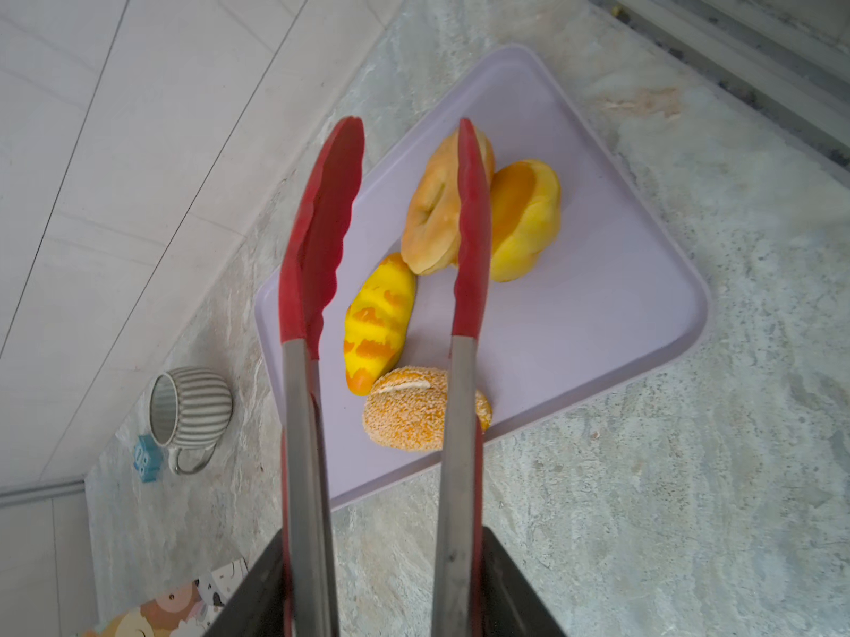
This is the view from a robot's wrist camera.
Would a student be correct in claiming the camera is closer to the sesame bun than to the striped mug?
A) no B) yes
B
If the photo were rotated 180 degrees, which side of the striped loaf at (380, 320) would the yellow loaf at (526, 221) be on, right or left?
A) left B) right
A
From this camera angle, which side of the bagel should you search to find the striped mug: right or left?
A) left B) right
A
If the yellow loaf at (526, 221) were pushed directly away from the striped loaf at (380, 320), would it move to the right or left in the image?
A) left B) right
B
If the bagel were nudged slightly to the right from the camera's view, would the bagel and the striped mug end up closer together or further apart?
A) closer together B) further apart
B
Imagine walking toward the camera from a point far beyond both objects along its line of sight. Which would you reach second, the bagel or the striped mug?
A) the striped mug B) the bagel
B
